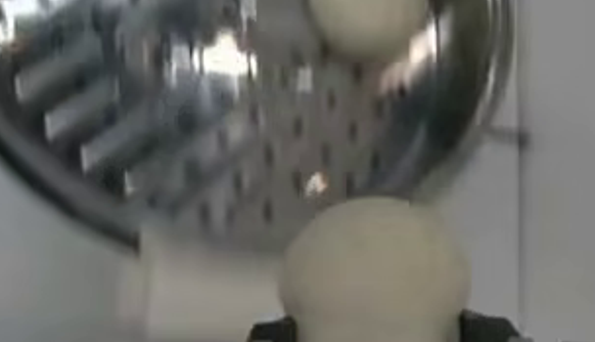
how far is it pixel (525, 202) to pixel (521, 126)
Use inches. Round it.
Around 3 inches.
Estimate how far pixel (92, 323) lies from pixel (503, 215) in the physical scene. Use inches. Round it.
Around 14 inches.
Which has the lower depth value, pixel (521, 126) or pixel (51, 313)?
Pixel (51, 313).
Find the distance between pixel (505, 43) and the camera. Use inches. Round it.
Around 15 inches.
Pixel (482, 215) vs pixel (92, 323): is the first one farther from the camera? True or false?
True.
